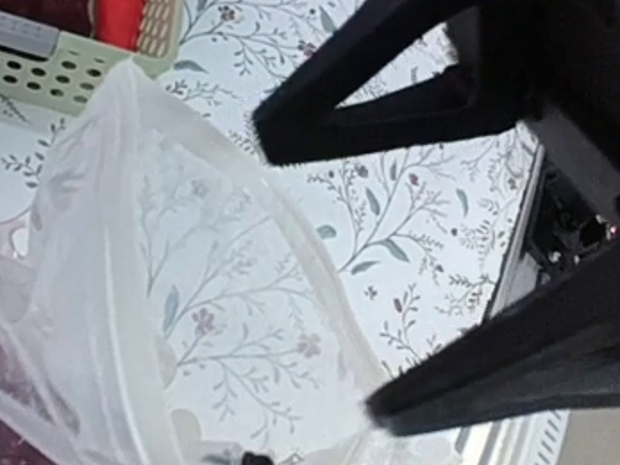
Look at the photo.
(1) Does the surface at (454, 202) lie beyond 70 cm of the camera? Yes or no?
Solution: no
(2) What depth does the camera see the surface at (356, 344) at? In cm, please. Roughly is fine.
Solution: approx. 41 cm
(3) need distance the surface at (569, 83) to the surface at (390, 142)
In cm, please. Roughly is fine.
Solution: approx. 5 cm
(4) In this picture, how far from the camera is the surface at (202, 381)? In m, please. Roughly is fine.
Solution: approx. 0.34 m
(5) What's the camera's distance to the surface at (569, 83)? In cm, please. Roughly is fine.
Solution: approx. 14 cm
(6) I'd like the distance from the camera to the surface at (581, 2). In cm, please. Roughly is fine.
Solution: approx. 12 cm
